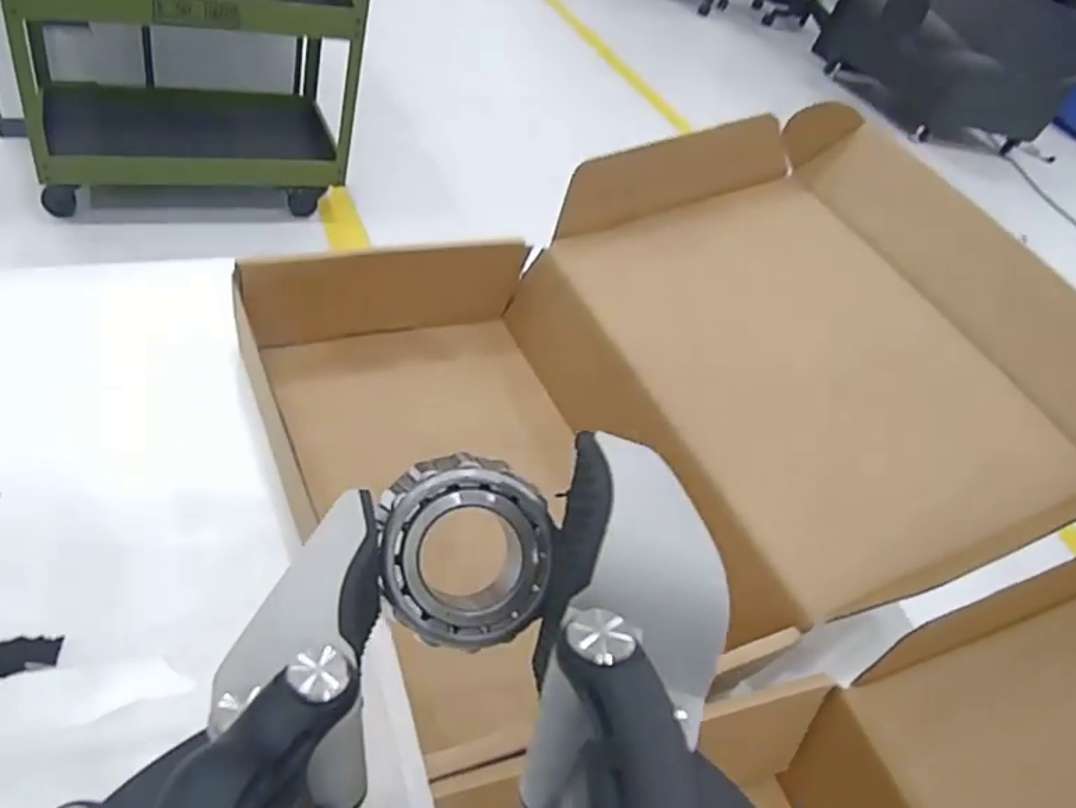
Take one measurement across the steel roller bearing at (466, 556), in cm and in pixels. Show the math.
Actual span ~ 3.6 cm
Opposite edges: (466, 455), (466, 649)
Span in the image = 649 - 455 = 194 px
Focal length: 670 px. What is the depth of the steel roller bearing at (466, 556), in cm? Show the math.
Depth = focal length * actual span / span in the image = 670 * 3.6 / 194 = 12.4 cm
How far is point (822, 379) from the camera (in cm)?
39.4
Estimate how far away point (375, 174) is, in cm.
168.6
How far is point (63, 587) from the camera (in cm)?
34.3
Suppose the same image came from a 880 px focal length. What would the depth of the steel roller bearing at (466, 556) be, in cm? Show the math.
Depth = focal length * actual span / span in the image = 880 * 3.6 / 194 = 16.3 cm
